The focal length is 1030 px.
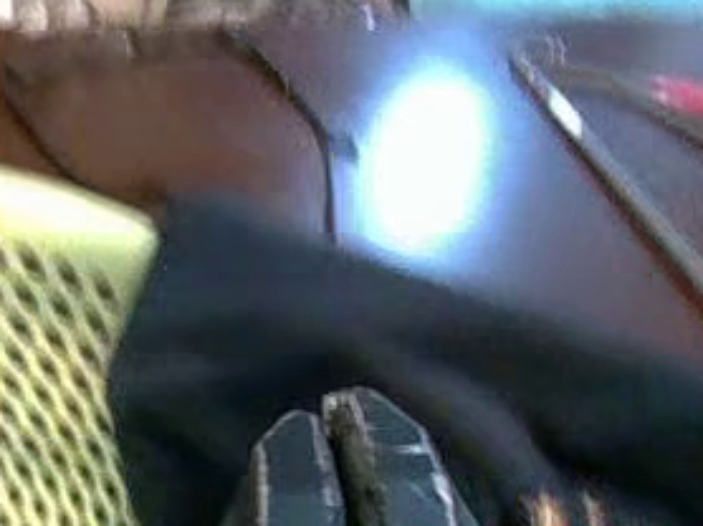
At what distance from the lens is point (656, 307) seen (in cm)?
42.4

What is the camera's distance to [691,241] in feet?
1.52

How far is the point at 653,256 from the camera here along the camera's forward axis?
1.480ft

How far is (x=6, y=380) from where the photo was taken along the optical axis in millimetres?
292

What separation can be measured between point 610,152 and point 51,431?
318mm

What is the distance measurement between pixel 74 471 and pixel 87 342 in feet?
0.14

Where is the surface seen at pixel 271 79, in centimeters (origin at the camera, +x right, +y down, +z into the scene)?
(-4.0, -9.0, 50.9)

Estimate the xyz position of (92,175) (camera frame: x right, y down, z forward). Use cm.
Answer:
(-11.0, -3.6, 42.5)

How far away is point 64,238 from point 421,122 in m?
0.26

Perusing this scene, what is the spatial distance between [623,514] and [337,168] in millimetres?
285

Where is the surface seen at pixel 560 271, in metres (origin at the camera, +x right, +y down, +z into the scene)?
(0.084, 0.004, 0.430)

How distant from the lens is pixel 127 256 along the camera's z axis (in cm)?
27.6

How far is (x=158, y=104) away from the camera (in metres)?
0.48

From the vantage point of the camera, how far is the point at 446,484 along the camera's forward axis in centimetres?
8.6

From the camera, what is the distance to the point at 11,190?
27.5 cm

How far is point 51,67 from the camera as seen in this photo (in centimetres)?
48.4
